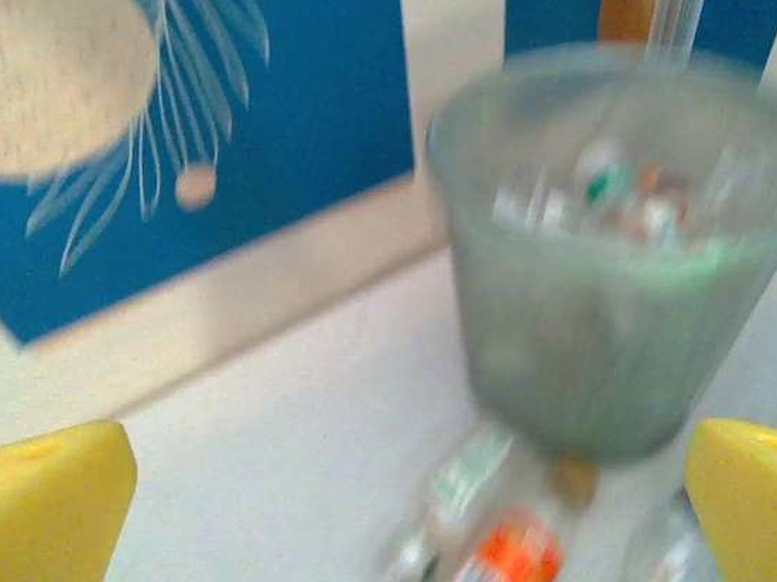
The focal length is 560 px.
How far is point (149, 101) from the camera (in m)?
0.43
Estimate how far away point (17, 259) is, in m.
0.44
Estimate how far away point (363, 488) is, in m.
0.49
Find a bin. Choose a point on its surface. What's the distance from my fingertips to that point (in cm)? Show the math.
Where the fingertips would meet: at (409, 448), depth ≈ 9.4 cm
Bin: at (635, 256), depth ≈ 28.3 cm
Ahead = object depth - fingertip depth = 28.3 - 9.4 = 18.9 cm
Right of the fingertips ≈ 11.8 cm
Down from the fingertips ≈ -2.8 cm
Distance = √(ahead² + right² + down²) = √(18.9² + 11.8² + (-2.8)²) = 22.5 cm
